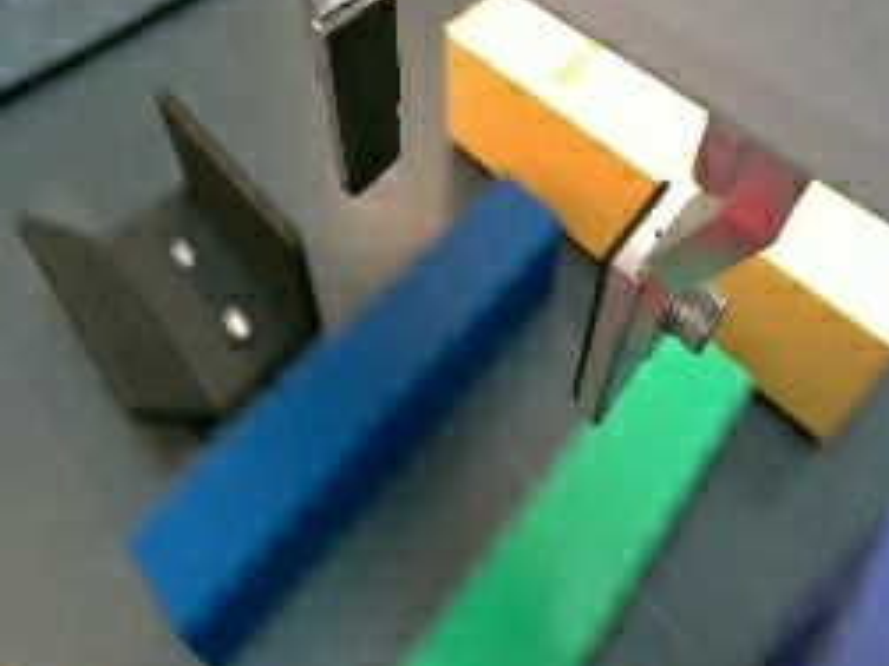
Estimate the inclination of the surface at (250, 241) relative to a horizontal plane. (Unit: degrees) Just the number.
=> 85
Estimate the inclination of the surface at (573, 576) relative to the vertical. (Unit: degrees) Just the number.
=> 90
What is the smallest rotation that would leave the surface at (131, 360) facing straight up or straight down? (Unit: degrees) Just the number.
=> 52
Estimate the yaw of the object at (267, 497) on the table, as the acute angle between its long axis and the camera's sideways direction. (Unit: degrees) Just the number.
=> 45
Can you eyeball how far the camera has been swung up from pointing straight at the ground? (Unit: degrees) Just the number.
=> 40
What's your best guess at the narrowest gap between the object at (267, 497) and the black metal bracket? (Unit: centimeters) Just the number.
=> 2.9
